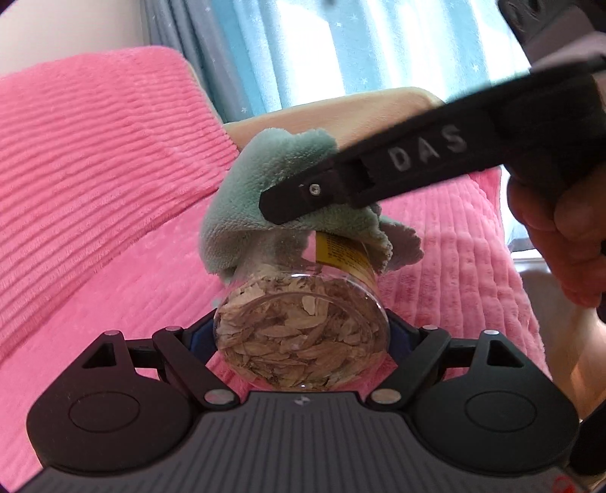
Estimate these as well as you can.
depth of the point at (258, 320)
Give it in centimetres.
11.3 cm
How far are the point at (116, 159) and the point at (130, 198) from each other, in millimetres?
51 mm
